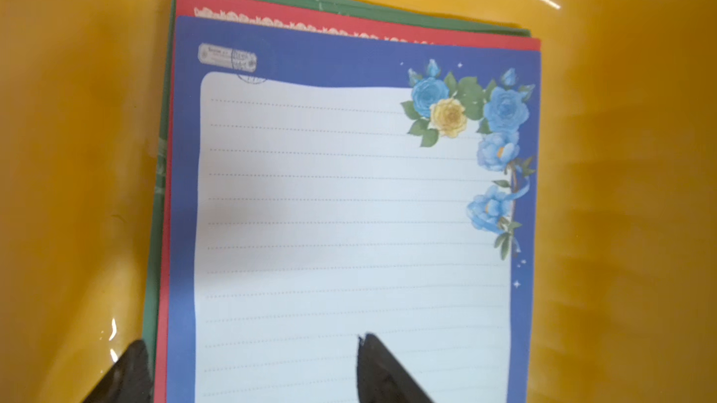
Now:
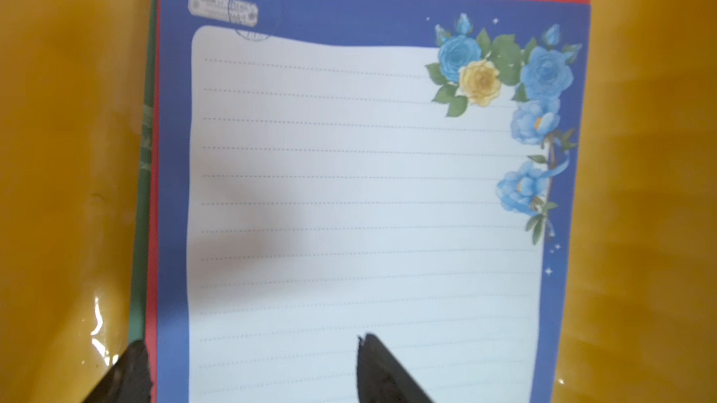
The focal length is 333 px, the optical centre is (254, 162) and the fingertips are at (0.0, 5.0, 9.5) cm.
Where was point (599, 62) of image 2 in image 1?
[550, 100]
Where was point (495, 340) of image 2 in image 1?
[471, 348]
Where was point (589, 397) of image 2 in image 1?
[558, 401]
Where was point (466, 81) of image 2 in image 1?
[437, 116]
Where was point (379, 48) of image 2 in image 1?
[360, 89]
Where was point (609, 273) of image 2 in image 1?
[570, 285]
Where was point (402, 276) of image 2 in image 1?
[386, 288]
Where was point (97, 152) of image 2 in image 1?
[118, 179]
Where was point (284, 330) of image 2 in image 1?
[281, 337]
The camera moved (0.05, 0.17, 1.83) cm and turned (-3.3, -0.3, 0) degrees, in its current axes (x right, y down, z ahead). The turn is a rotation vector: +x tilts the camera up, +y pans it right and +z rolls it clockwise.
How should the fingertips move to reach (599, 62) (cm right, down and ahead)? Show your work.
Match in image 1: (550, 100)
Lens distortion: small
Without the rotation = (550, 100) rotated by (3.3, 0.3, 0) degrees = (557, 80)
Disparity in x = 557 - 599 = -42 px
Pixels from centre = 557 - 254 = 303 px
Depth = (focal length × move right - pixels from centre × move ahead) / disparity = (333 × 0.05 - 303 × 1.83) / (-42) = (16.65 - 554.49) / (-42) = -537.84 / (-42) = 12.8 cm
Right of the camera ≈ 13.3 cm
Down from the camera ≈ -3.6 cm
From the fingertips = (right, down, depth) - fingertips = (13.3, -3.6, 12.8) - (0.0, 5.0, 9.5) = (13.3, -8.6, 3.3) cm
Between the fingers? no
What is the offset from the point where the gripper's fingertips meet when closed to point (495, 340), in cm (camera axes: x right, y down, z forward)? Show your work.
Match in image 1: (471, 348)
Lens distortion: small
Without the rotation = (471, 348) rotated by (3.3, 0.3, 0) degrees = (467, 324)
Disparity in x = 467 - 495 = -28 px
Pixels from centre = 467 - 254 = 213 px
Depth = (focal length × move right - pixels from centre × move ahead) / disparity = (333 × 0.05 - 213 × 1.83) / (-28) = (16.65 - 389.79) / (-28) = -373.14 / (-28) = 13.3 cm
Right of the camera ≈ 9.7 cm
Down from the camera ≈ 6.7 cm
From the fingertips = (right, down, depth) - fingertips = (9.7, 6.7, 13.3) - (0.0, 5.0, 9.5) = (9.7, 1.7, 3.8) cm
Between the fingers? no
